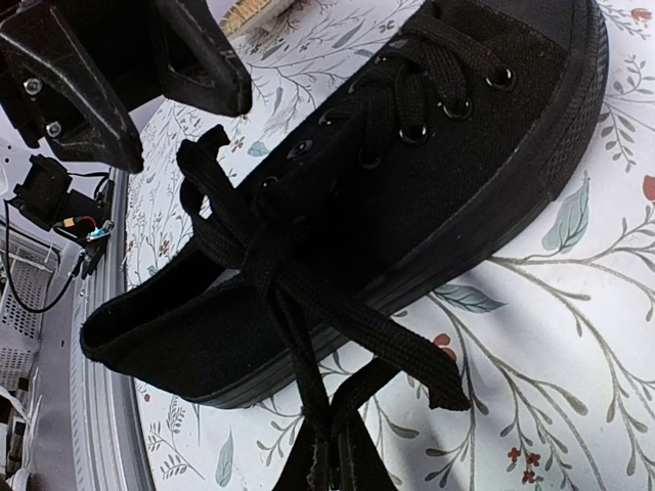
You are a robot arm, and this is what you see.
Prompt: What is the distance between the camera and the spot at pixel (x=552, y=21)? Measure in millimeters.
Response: approx. 80 millimeters

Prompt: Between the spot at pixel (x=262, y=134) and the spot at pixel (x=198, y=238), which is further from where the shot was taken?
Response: the spot at pixel (x=262, y=134)

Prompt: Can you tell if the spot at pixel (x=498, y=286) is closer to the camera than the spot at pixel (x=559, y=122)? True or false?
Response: false

